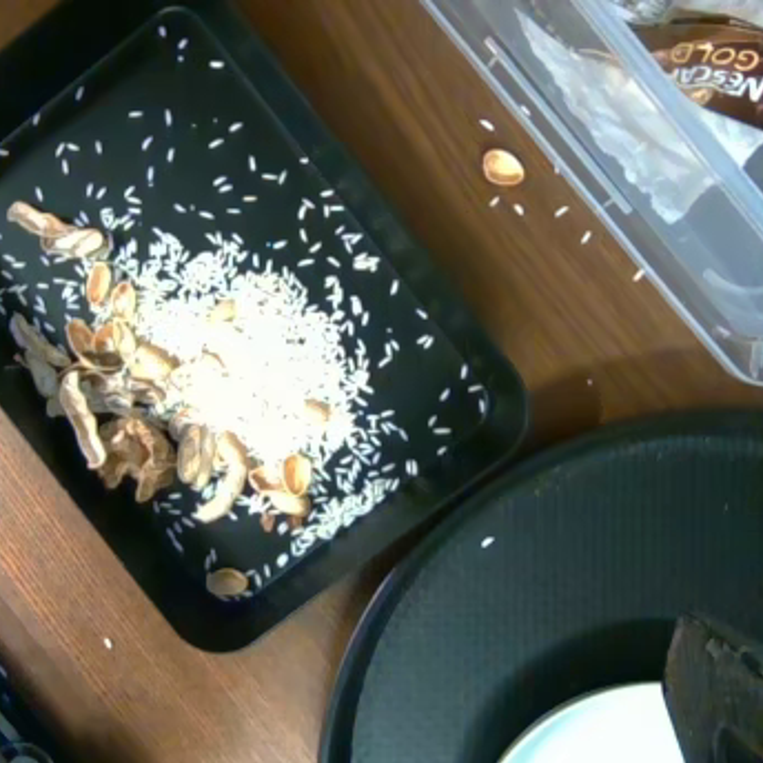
Which direction, left or right, aligns the end effector with the round tray seen at <757, 520>? Use a full sentence.
Relative to my fingers, the round tray seen at <757, 520> is on my right.
In this image, how far are the gripper's fingertips from the black rectangular tray seen at <112, 63>? Use a full sentence.
Measured at the fingertips, my distance to the black rectangular tray seen at <112, 63> is 0.334 metres.
From the tips of the fingers, how far forward along the approach axis is the round tray seen at <757, 520>? Use a full sentence.
The approach-axis offset between the TCP and the round tray seen at <757, 520> is 0.215 metres.
how should the end effector move to reach the stray nut seen at <502, 165>, relative to itself
Use a full sentence.
Relative to the gripper's fingertips, the stray nut seen at <502, 165> is positioned 0.085 metres right, 0.022 metres up and 0.287 metres forward.
